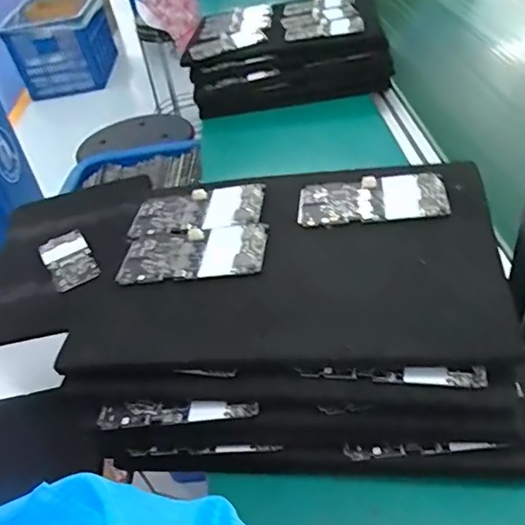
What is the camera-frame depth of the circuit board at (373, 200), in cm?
48.1
